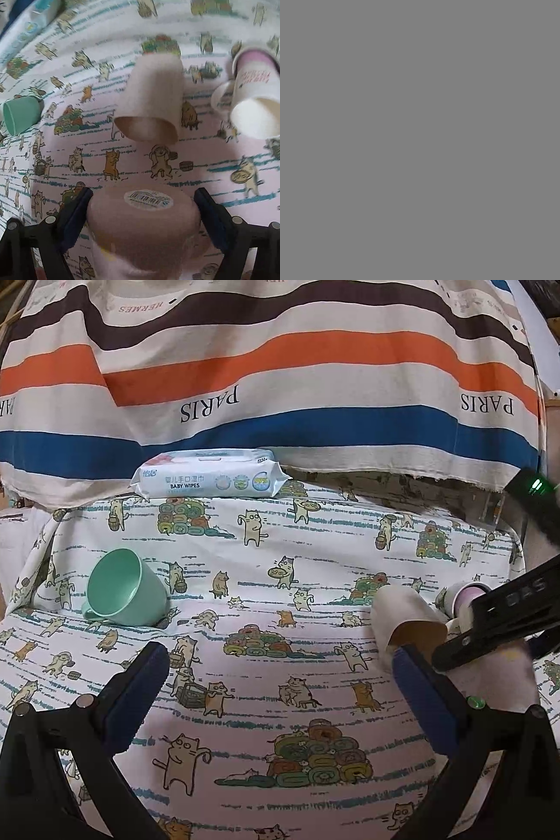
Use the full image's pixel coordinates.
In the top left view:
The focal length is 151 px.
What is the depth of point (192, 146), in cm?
18.2
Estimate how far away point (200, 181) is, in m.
0.17
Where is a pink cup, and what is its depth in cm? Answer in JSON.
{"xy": [144, 218], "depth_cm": 7.7}
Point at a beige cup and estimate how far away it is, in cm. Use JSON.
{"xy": [154, 101], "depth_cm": 13.9}
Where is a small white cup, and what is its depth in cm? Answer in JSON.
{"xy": [260, 93], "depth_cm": 10.4}
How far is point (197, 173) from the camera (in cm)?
17.0
